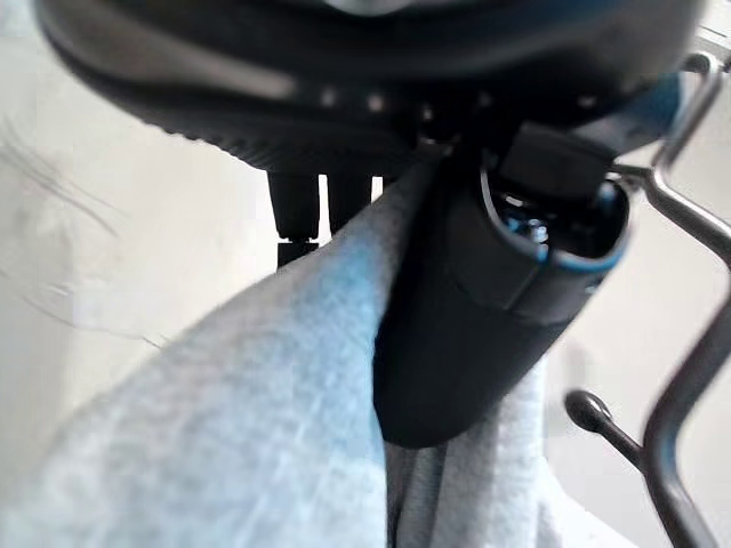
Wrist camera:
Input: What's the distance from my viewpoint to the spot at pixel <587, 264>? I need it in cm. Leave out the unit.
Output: 5.4
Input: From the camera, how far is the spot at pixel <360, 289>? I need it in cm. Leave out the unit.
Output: 6.2
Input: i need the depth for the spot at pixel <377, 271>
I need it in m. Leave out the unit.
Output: 0.065
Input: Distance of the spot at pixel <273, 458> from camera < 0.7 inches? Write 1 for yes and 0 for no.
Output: 0
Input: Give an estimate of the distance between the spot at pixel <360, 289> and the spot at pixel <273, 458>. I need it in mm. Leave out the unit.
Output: 29
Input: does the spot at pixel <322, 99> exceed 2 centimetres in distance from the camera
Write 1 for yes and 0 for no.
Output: 1
